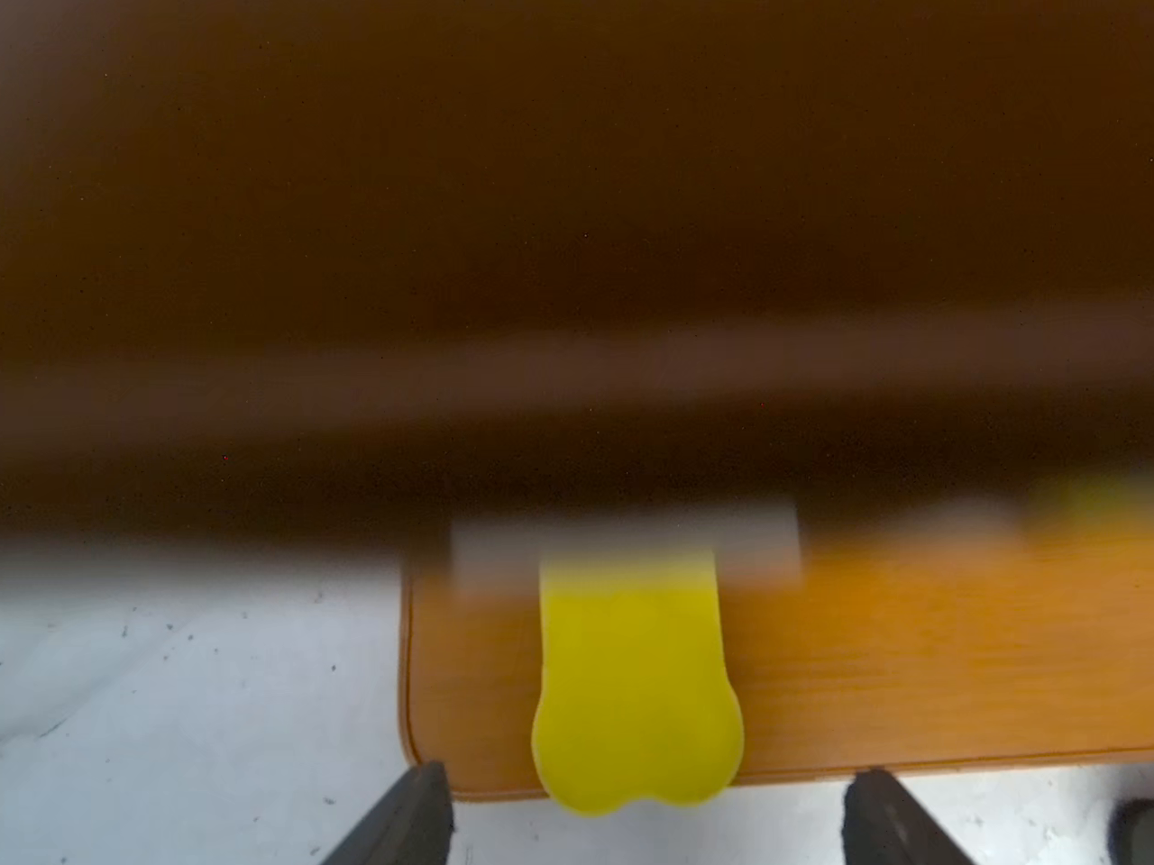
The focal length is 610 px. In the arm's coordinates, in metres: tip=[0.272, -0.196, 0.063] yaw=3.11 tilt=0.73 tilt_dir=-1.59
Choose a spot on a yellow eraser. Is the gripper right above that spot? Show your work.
Yellow eraser: pixel (635, 731)
Going straight down, the gripper lands at: (656, 776)
Gap right in the image ≈ -0.004 m
Gap up in the image ≈ 0.008 m
Image right, in the arm's axes = (cos(yaw), sin(yaw)) = (cos(3.11), sin(3.11)) = (-1.000, 0.032)
Image up, in the arm's axes = (-sin(yaw), cos(yaw)) = (-0.032, -1.000)
Move = gap right * image right + gap up * image up = -0.004 * (-1.000, 0.032) + 0.008 * (-0.032, -1.000) = (0.004, -0.008) m
Goal = tip + move = (0.272, -0.196) + (0.004, -0.008) = (0.276, -0.204) m
Distance to move = sqrt(0.004^2 + (-0.008)^2) = 0.009 m
Lined up (within 0.02 m)? 0.009 < 0.02, so yes
